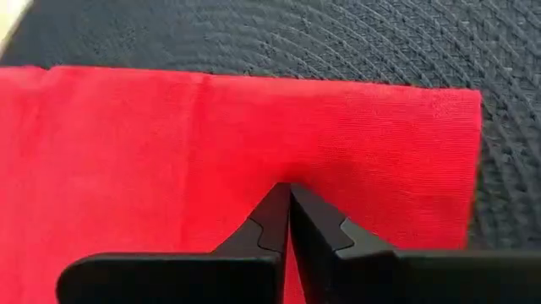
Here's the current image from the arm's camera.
Identify the one closer to the camera: the spot at pixel [257, 192] or the spot at pixel [80, 23].
a) the spot at pixel [80, 23]
b) the spot at pixel [257, 192]
b
Checking: how far is the spot at pixel [246, 22] from my camera right now?
a) 0.8 inches
b) 1.5 inches
c) 2.7 inches
d) 4.9 inches
d
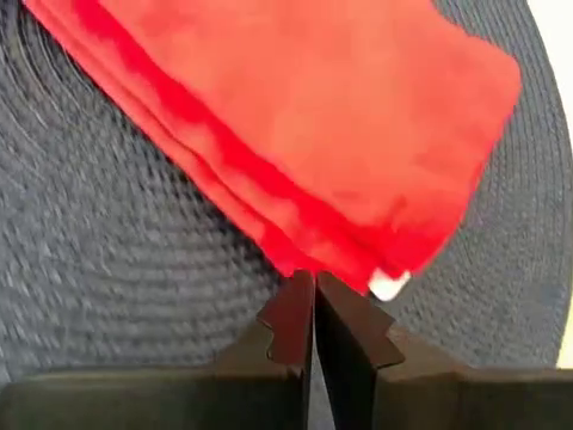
Identify the one closer to the camera: the spot at pixel [142, 292] or the spot at pixel [542, 212].
a) the spot at pixel [542, 212]
b) the spot at pixel [142, 292]
b
Checking: how far is the spot at pixel [115, 294] from my camera right now?
a) 13.3 inches
b) 4.0 inches
c) 7.3 inches
b
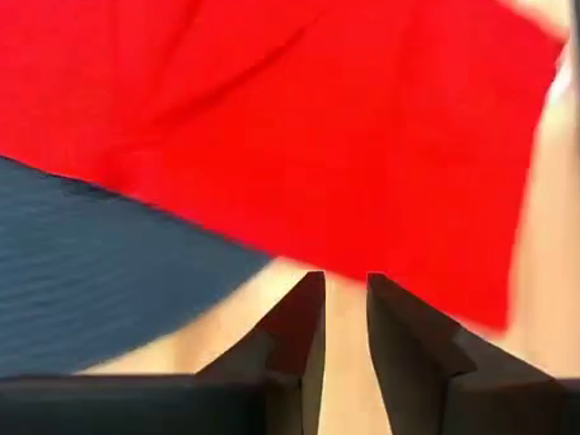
Identify the one closer to the camera: the spot at pixel [244, 280] or the spot at pixel [425, 206].
a) the spot at pixel [425, 206]
b) the spot at pixel [244, 280]
b
Checking: how far is the spot at pixel [70, 300] from my camera right now?
a) 10.5 inches
b) 6.6 inches
c) 4.1 inches
b
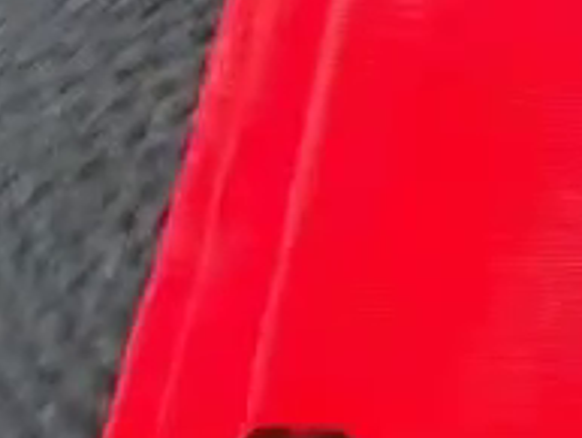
Checking: how far is the spot at pixel [49, 134] from my camera right now?
a) 6.3 inches
b) 9.2 inches
c) 3.0 inches
d) 4.4 inches
d
